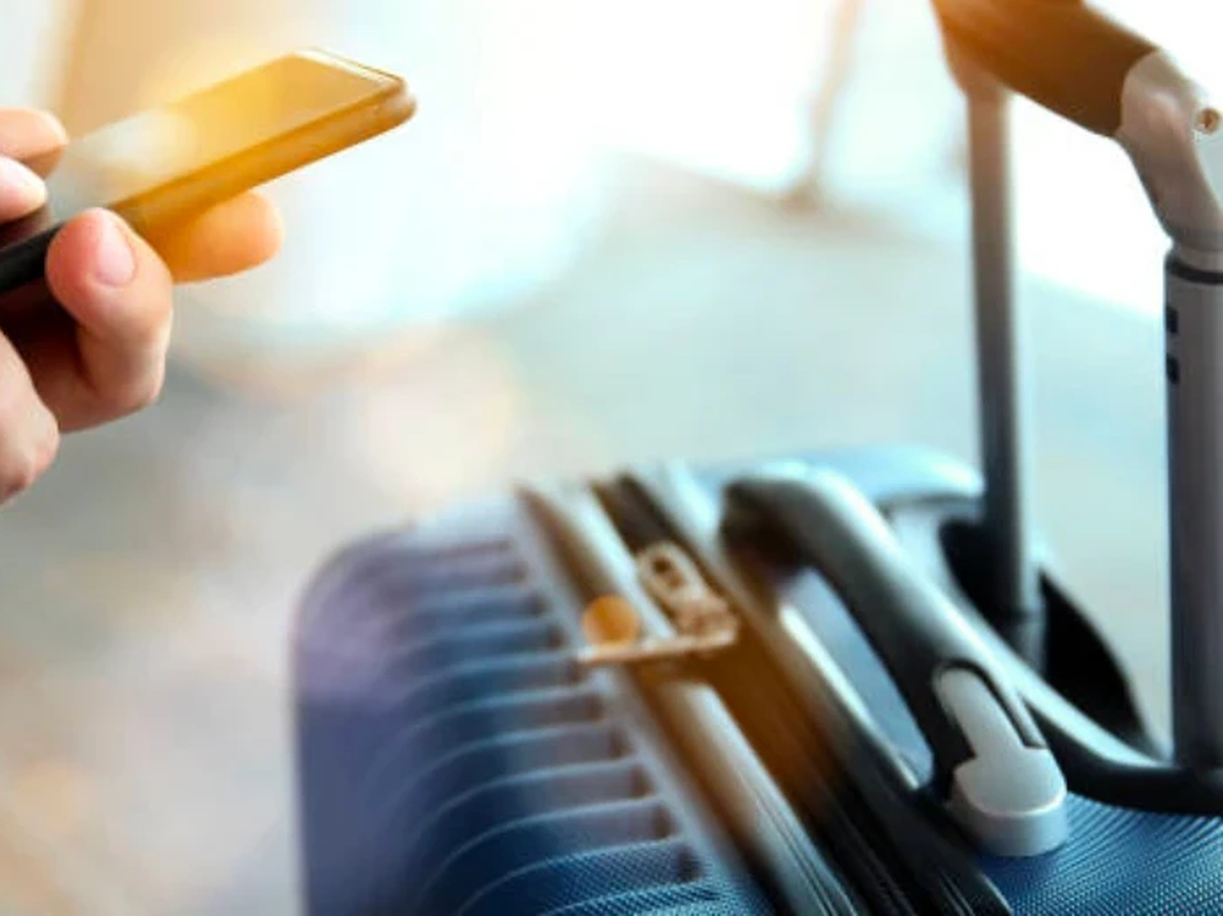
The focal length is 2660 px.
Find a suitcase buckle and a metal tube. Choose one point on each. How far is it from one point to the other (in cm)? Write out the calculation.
Suitcase buckle: pixel (676, 605), depth ≈ 82.4 cm
Metal tube: pixel (1000, 378), depth ≈ 88.0 cm
Gap in the image plane ≈ 13.3 cm
Depth gap = 88.0 − 82.4 = 5.6 cm
Straight-line distance = √(gap in the image plane² + depth gap²) = √(13.3² + 5.6²) = 14.4 cm
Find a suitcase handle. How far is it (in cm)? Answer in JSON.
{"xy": [917, 656], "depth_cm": 75.2}
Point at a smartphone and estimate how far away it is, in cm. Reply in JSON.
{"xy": [185, 162], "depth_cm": 67.5}
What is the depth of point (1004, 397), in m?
0.88
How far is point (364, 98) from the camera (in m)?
0.66
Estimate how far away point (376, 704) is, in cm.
84.8
